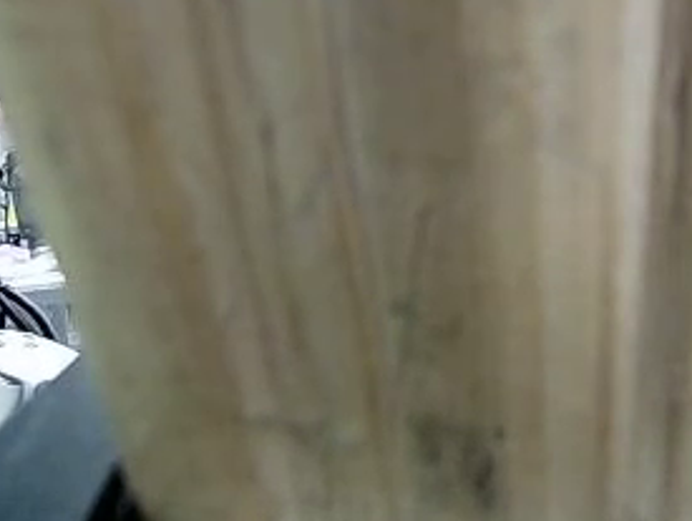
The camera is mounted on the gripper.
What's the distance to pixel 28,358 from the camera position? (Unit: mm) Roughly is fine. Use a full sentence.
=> Measured from the camera, pixel 28,358 is 357 millimeters away.
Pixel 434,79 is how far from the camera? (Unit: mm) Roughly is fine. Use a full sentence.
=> Pixel 434,79 appears at a camera distance of 44 millimeters.
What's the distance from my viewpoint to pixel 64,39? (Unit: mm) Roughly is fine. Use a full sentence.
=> Pixel 64,39 lies at roughly 47 millimeters from the camera.
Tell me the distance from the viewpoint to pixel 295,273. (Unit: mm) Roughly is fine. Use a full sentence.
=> The camera is separated from pixel 295,273 by 52 millimeters.
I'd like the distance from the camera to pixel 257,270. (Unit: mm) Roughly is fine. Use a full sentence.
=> Looking through the camera, pixel 257,270 is about 52 millimeters away.
